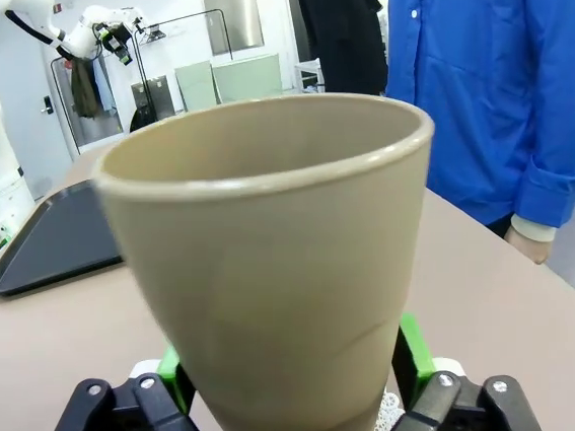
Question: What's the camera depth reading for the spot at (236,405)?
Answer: around 0.089 m

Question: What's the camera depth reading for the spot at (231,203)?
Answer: around 0.054 m

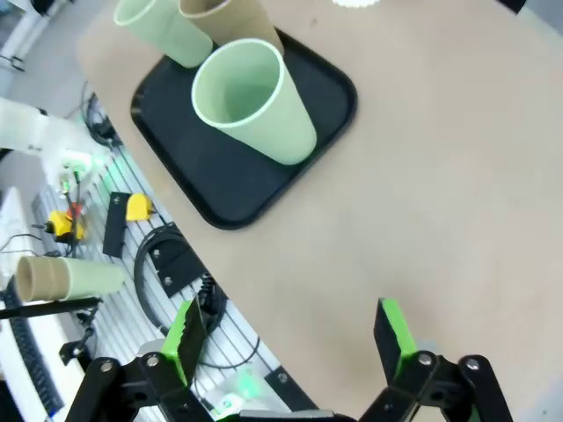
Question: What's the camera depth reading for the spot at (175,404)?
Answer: around 0.072 m

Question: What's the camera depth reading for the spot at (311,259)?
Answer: around 0.379 m

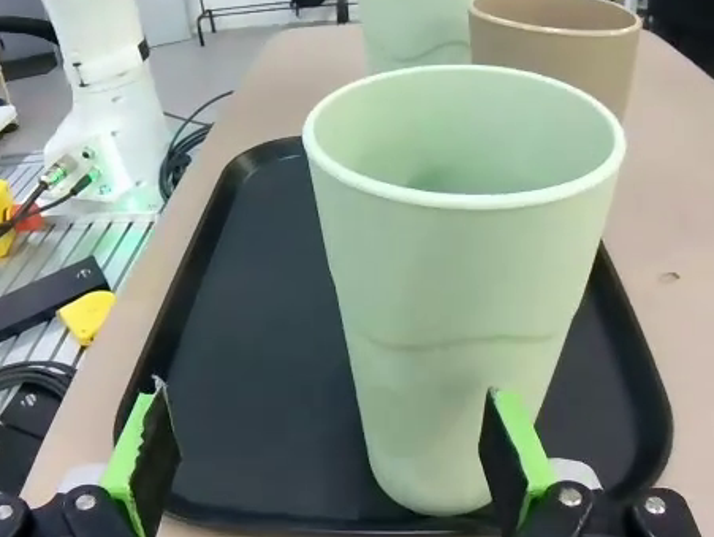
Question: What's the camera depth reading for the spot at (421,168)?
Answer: around 0.196 m

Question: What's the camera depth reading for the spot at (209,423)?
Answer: around 0.268 m

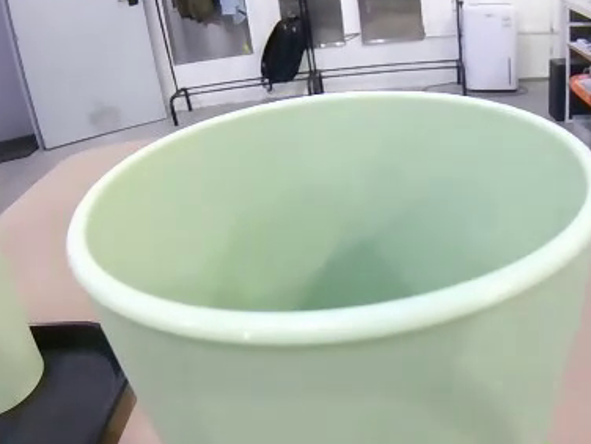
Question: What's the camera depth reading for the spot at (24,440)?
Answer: around 0.280 m

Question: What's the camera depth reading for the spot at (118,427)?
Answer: around 0.283 m

